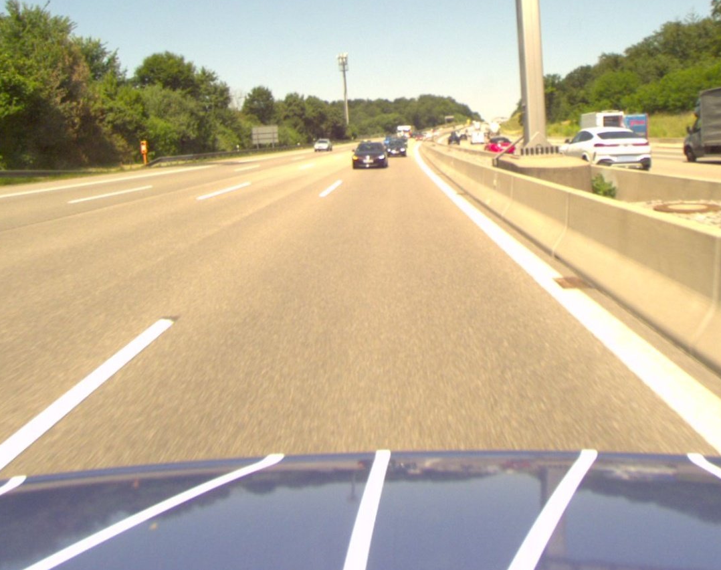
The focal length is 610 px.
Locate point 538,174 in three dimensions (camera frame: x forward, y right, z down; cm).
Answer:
(1135, 343, -212)

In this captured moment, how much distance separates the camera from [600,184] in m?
12.3

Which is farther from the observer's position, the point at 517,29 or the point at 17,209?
the point at 17,209

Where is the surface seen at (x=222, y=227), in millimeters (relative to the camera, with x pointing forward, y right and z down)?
(12164, -2700, -1178)

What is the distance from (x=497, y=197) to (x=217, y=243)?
220 inches

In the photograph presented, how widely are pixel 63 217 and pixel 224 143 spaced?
2404 inches

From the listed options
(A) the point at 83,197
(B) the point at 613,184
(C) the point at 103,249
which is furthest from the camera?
(A) the point at 83,197

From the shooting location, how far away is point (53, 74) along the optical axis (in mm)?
41237

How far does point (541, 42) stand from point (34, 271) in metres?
10.6

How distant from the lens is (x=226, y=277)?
25.5 ft

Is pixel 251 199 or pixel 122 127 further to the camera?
pixel 122 127

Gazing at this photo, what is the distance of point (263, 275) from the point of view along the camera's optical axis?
7.79 meters

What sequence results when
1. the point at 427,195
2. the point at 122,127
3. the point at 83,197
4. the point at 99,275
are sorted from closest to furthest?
the point at 99,275 → the point at 427,195 → the point at 83,197 → the point at 122,127

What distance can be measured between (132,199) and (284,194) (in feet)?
15.6

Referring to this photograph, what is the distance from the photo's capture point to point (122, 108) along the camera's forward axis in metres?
51.3

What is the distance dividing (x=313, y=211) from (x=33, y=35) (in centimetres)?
4453

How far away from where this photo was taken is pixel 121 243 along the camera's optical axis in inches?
423

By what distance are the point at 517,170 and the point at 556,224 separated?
182 inches

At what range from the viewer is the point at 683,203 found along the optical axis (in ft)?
29.1

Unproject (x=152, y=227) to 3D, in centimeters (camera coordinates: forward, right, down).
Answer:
(1248, -415, -122)

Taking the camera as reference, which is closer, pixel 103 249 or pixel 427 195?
pixel 103 249

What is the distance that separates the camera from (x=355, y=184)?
2187cm

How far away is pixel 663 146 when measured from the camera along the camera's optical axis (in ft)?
51.2
